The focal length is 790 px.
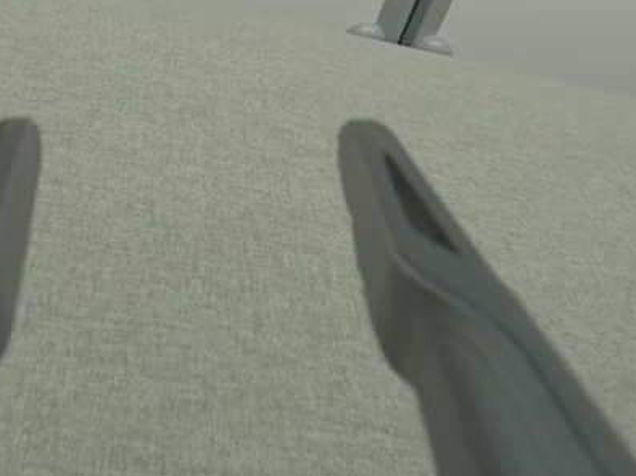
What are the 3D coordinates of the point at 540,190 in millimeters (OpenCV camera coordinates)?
(98, -22, 371)

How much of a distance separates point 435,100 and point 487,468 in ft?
1.17

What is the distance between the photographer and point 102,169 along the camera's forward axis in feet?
0.94

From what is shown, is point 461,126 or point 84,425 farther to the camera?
point 461,126

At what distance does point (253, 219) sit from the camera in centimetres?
29.2

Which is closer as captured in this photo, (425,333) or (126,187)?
(425,333)

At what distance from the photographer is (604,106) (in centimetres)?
47.7

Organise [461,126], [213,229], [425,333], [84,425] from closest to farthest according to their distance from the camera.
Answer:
1. [425,333]
2. [84,425]
3. [213,229]
4. [461,126]

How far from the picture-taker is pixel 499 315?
77 millimetres

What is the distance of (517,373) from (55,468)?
0.16 meters

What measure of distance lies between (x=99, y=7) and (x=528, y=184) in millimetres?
232

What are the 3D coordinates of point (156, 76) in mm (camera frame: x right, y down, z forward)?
(-72, -71, 347)

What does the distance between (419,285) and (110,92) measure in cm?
27.3

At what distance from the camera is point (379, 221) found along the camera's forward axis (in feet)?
0.29

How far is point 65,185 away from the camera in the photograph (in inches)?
10.81

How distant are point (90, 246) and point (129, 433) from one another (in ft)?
0.22

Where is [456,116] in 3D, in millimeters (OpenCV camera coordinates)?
(69, -61, 405)

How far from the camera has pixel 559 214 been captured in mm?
358

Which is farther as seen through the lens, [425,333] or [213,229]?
[213,229]

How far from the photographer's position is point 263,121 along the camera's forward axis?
34.5 cm

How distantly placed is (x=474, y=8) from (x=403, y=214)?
2.392 feet

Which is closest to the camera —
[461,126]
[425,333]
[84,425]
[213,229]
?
[425,333]

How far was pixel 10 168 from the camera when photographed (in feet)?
0.30
